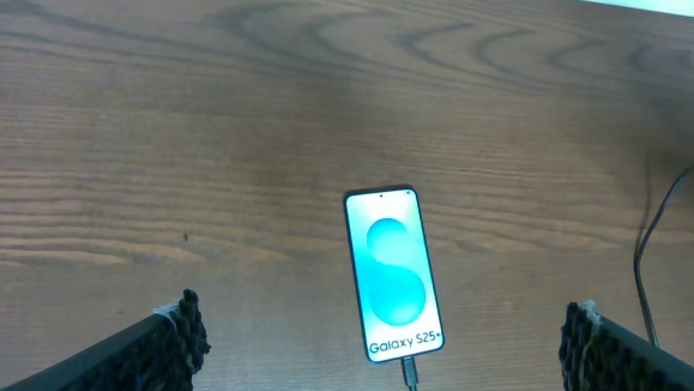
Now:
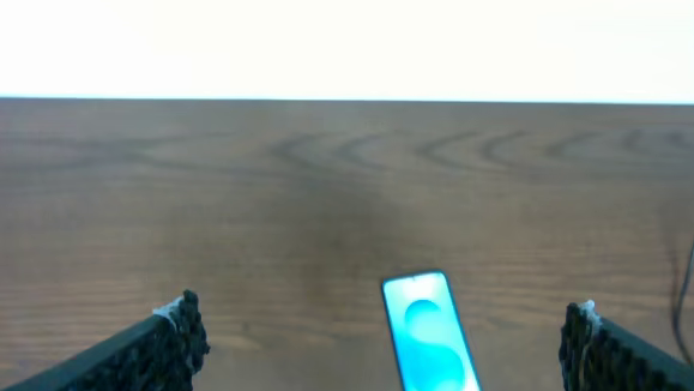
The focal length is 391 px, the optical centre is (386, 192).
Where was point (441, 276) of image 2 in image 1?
[412, 194]
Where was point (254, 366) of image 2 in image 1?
[196, 280]
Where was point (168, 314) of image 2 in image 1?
on the gripper
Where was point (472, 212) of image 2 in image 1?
[454, 123]
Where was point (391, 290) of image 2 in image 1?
[355, 206]
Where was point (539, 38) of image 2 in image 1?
out of view
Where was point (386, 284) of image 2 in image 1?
[350, 199]
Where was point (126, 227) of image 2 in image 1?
[24, 105]
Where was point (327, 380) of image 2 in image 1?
[278, 298]
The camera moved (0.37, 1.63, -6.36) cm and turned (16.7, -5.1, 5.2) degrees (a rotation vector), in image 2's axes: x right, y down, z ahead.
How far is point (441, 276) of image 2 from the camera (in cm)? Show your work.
In image 1: (412, 194)
Lens distortion: small
Without the rotation = (412, 194) rotated by (-16.7, 5.1, -5.2) degrees = (455, 308)
Shift in y = 308 - 276 = 32 px
Pixels from centre = 308 - 192 = 116 px
Depth = (focal length * move down - pixels from centre * move ahead) / shift = (391 * 1.63 - 116 * (-6.36)) / 32 = (637.33 - (-737.76)) / 32 = 1375.09 / 32 = 43.0 cm
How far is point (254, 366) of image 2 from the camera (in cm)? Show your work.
In image 1: (196, 280)
Lens distortion: small
Without the rotation = (196, 280) rotated by (-16.7, 5.1, -5.2) degrees = (232, 423)
Shift in y = 423 - 366 = 57 px
Pixels from centre = 423 - 192 = 231 px
Depth = (focal length * move down - pixels from centre * move ahead) / shift = (391 * 1.63 - 231 * (-6.36)) / 57 = (637.33 - (-1469.16)) / 57 = 2106.49 / 57 = 37.0 cm
